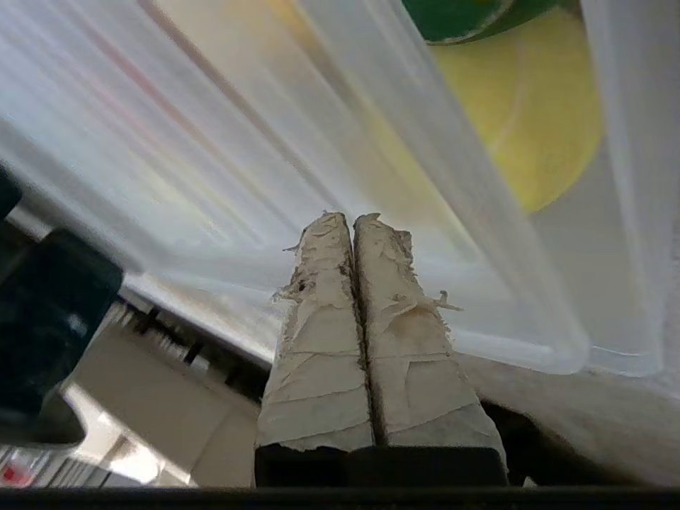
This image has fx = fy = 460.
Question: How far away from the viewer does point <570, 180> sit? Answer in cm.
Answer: About 18.5 cm from the camera.

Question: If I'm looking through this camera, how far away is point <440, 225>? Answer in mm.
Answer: The camera is 242 mm from point <440, 225>.

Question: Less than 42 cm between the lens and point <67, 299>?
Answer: No

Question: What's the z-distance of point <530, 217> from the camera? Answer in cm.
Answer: Somewhere near 21.2 cm.

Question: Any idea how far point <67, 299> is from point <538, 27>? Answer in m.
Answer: Just about 1.138 m.

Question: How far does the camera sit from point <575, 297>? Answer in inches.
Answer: 9.7 in or so.

